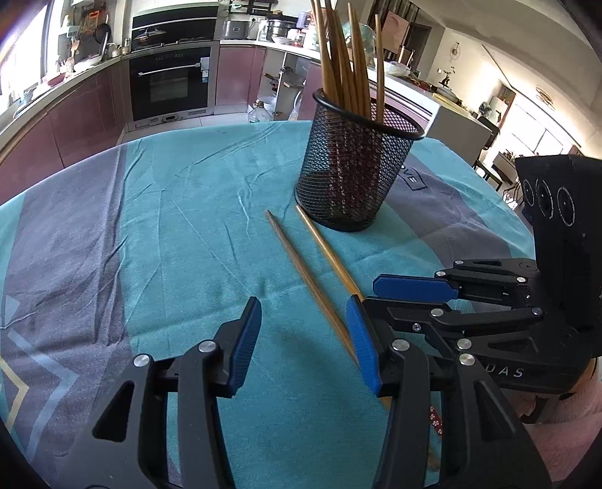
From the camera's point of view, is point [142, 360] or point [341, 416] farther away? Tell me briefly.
Between point [341, 416] and point [142, 360], the more distant from the lens is point [341, 416].
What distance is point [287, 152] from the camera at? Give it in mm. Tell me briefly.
The camera is separated from point [287, 152] by 257 millimetres.
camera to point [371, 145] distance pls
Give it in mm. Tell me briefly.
From the lens, point [371, 145] is about 137 millimetres away.
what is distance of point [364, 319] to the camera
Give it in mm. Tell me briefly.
The camera sees point [364, 319] at a depth of 97 millimetres.
